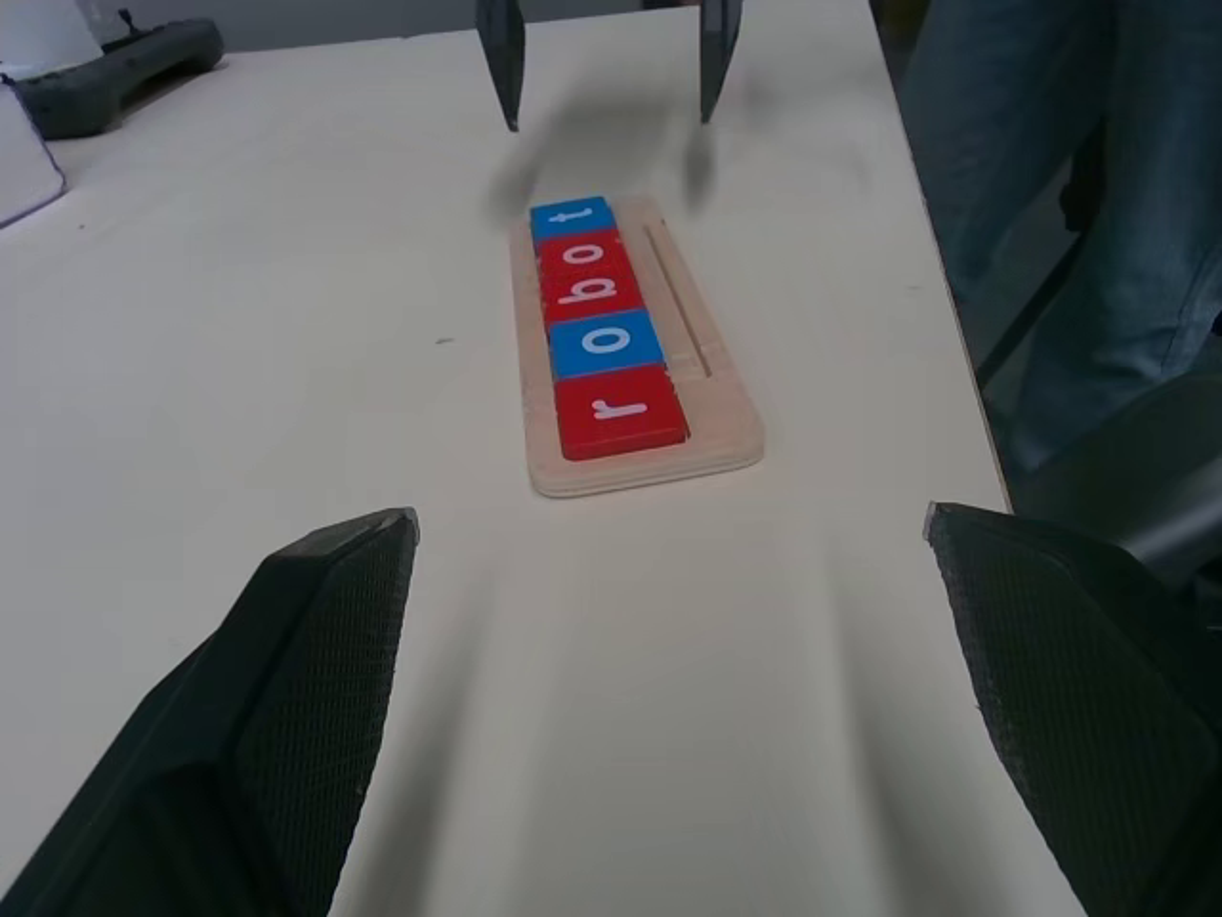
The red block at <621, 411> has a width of 0.033 m.
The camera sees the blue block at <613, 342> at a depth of 0.229 m.
